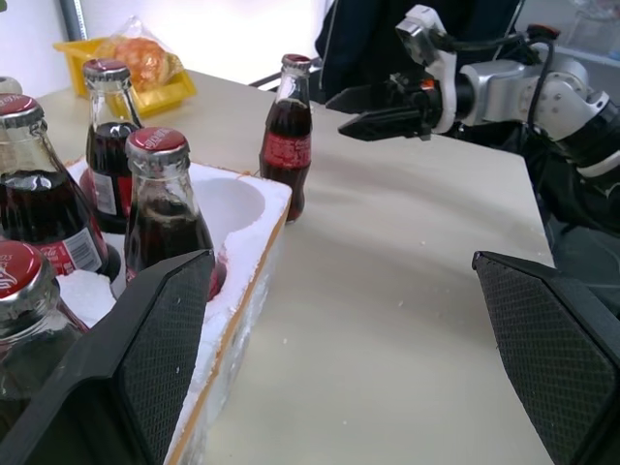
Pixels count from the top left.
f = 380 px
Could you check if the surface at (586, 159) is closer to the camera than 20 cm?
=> No
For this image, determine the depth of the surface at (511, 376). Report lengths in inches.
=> Approx. 3 in
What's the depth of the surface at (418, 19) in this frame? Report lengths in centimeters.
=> Approx. 35 cm
